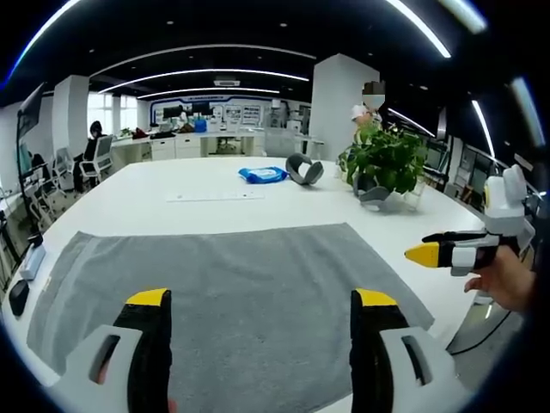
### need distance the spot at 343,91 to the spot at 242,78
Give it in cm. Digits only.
404

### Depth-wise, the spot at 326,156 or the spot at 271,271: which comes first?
spot at 271,271

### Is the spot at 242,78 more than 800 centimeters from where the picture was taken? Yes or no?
No

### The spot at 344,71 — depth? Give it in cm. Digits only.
253

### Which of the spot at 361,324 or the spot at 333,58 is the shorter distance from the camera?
spot at 361,324

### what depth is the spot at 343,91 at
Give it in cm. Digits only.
270

